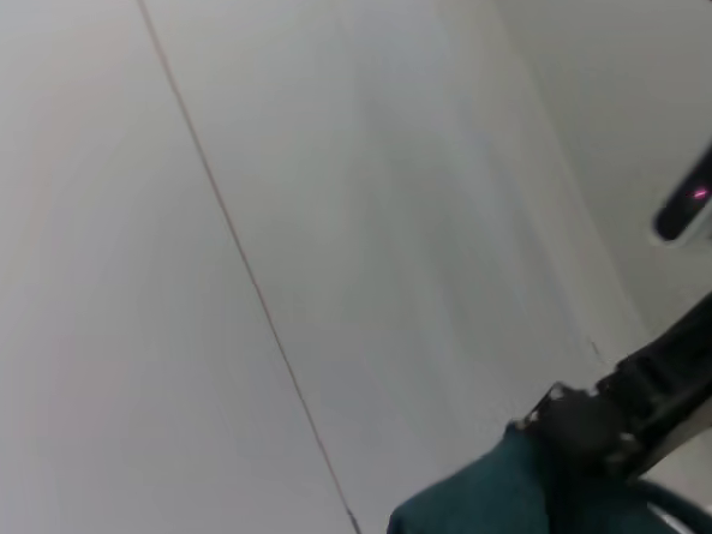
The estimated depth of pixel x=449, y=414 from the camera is 77.5 centimeters.
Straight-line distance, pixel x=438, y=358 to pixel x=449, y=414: 6.3 centimeters.
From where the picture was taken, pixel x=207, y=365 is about 53.9 centimeters away.
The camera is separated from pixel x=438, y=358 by 80.3 centimeters.
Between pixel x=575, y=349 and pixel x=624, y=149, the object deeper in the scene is pixel x=624, y=149.
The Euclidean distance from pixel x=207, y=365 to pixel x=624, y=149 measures 124.0 centimeters.
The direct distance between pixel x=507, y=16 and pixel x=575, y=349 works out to 84.0 centimeters.
